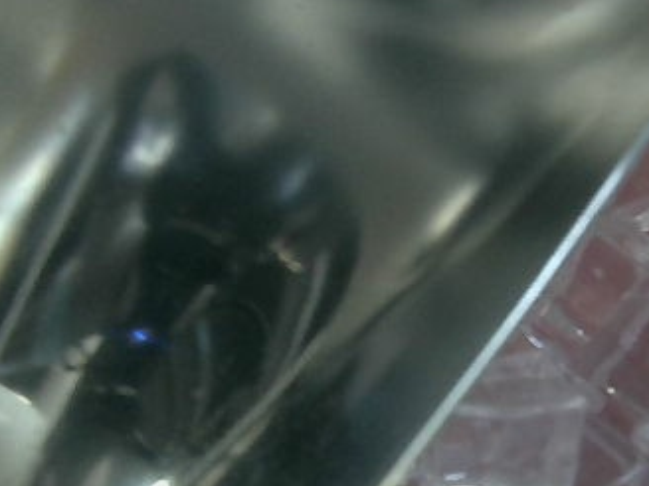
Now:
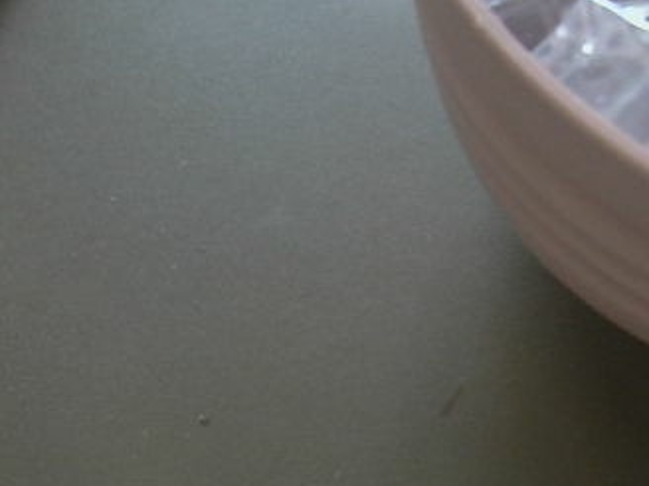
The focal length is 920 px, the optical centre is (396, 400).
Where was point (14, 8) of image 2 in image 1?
out of view
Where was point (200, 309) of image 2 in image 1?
out of view
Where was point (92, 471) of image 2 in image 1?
out of view
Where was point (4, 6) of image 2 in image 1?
out of view
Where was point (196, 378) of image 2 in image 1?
out of view
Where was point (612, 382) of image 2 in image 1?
out of view
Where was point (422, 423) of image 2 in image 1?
out of view
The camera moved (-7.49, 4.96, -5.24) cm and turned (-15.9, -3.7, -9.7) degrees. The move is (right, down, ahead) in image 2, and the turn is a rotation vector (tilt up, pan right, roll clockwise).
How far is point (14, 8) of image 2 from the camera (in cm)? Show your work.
Match in image 1: out of view, so can't triangulate
Depth by eye ≈ 26.3 cm
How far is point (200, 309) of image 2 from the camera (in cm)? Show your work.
Match in image 1: out of view, so can't triangulate
Depth by eye ≈ 22.4 cm
